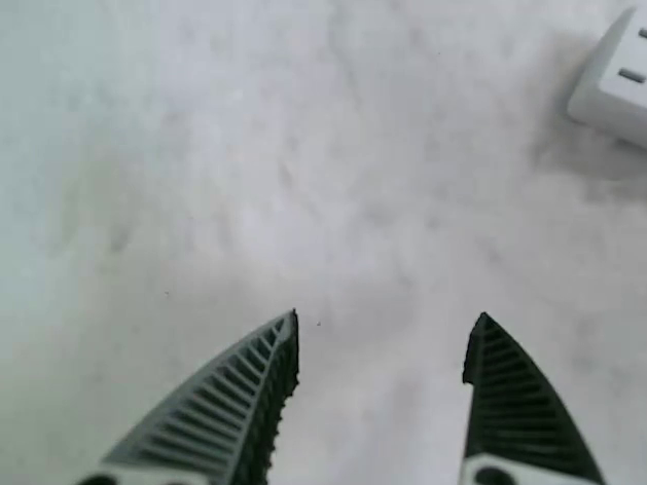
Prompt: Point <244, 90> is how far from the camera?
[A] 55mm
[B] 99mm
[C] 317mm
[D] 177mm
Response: D

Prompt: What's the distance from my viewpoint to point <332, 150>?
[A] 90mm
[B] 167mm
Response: B

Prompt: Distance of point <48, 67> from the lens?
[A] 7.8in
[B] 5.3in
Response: A

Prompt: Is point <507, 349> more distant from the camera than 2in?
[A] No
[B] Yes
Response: B

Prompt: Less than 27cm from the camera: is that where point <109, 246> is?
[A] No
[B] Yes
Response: B

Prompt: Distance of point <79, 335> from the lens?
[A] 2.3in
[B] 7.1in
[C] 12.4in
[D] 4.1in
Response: B

